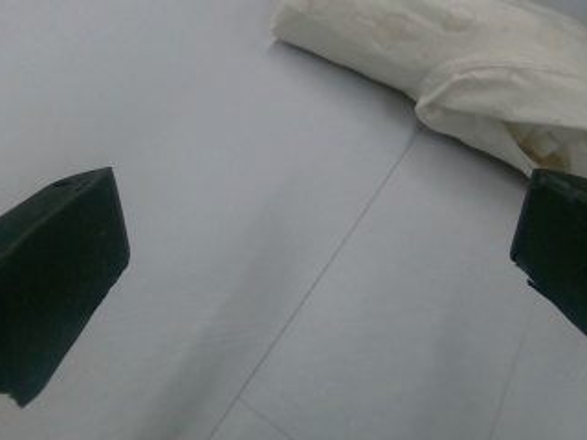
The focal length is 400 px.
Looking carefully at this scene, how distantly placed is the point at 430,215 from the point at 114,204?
0.155m

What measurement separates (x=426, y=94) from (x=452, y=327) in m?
0.118

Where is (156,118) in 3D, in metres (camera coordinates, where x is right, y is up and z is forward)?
(-0.070, 0.052, 0.204)

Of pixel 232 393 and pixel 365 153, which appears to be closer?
pixel 232 393

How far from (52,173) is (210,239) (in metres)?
0.081

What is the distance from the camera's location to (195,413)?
0.485 ft

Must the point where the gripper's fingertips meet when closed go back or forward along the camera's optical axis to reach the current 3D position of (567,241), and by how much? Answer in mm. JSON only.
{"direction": "back", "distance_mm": 33}

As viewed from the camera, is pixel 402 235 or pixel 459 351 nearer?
pixel 459 351

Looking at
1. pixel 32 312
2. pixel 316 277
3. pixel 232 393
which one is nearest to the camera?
pixel 32 312

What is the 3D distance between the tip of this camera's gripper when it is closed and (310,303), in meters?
0.074

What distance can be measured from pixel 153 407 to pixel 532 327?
0.163 metres

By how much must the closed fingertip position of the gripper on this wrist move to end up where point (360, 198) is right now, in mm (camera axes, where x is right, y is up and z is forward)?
(29, 6, 89)

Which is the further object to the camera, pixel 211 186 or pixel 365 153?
pixel 365 153

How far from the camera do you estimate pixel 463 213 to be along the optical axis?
7.88 inches

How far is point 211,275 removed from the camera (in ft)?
0.556

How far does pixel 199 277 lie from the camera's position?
0.169 m

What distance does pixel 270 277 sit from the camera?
0.172m

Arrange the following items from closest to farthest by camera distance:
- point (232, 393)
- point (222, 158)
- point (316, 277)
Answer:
1. point (232, 393)
2. point (316, 277)
3. point (222, 158)

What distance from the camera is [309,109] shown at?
220mm

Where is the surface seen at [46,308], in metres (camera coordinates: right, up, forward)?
(-0.041, -0.015, 0.066)

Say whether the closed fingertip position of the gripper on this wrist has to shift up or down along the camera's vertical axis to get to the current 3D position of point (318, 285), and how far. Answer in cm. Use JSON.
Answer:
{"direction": "down", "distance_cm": 3.3}

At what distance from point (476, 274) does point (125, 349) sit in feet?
0.514

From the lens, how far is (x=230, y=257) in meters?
0.174

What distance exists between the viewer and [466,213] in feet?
0.658

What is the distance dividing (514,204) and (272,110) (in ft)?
0.456

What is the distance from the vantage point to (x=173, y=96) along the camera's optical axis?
8.32 inches

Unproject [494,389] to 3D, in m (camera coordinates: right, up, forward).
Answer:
(0.083, -0.070, 0.164)
